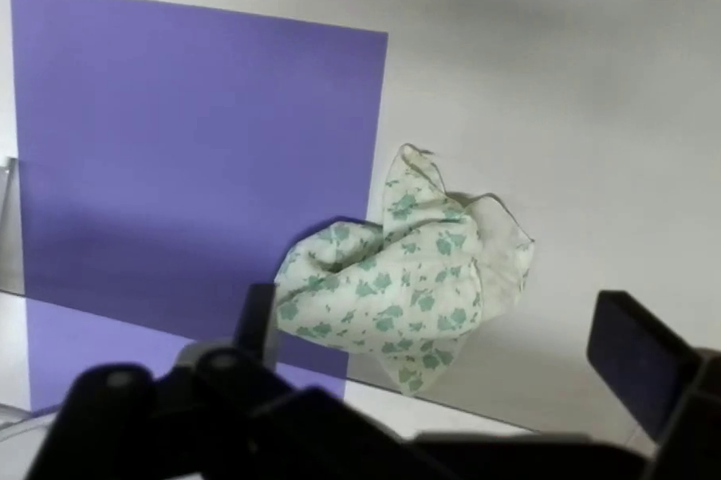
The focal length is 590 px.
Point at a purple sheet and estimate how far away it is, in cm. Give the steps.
Location: (198, 109)
Edges: (19, 151), (367, 193)
Span in the image = sqrt((367 - 19)**2 + (193 - 151)**2) = 351 px
Physical span ~ 25.7 cm
Distance = focal length * physical span / span in the image = 590 * 25.7 / 351 = 43.2 cm
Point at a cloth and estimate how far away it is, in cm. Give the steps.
Location: (393, 287)
Edges: (330, 346), (486, 196)
Span in the image = sqrt((486 - 330)**2 + (346 - 196)**2) = 216 px
Physical span ~ 17.6 cm
Distance = focal length * physical span / span in the image = 590 * 17.6 / 216 = 48.1 cm
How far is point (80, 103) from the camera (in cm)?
41.3
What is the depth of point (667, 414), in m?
0.127
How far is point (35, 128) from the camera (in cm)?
41.3
